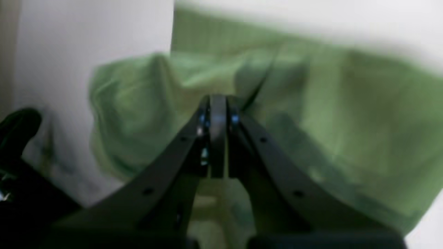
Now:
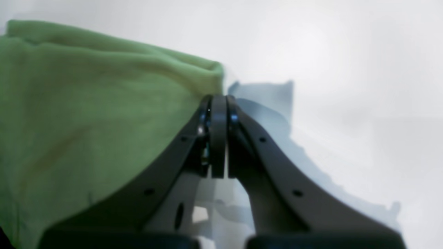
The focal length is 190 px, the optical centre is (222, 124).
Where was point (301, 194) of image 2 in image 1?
on the gripper
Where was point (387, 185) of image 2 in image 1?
out of view
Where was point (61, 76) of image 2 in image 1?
[260, 79]
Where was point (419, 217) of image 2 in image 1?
out of view
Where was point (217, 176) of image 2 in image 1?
on the gripper
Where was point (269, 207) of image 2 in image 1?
on the gripper
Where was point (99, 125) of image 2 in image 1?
[296, 133]
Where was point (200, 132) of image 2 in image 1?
on the gripper
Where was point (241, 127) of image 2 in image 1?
on the gripper
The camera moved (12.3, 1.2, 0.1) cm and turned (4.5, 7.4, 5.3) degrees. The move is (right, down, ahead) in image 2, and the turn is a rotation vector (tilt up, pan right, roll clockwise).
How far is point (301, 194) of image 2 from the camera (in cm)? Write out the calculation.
Same point in image 1: it moves with the camera, so can't triangulate
Depth ≈ 5.6 cm
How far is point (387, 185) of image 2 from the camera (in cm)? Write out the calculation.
Same point in image 1: out of view, so can't triangulate
Depth ≈ 11.5 cm
